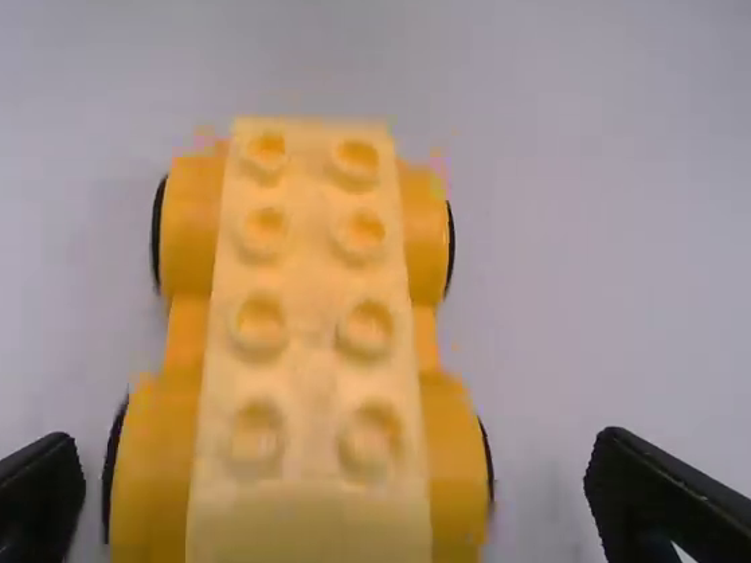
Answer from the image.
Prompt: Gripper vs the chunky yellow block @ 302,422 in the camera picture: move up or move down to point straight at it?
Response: up

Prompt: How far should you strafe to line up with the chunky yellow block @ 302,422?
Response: 0.5 cm left

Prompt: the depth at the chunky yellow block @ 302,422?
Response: 7.3 cm

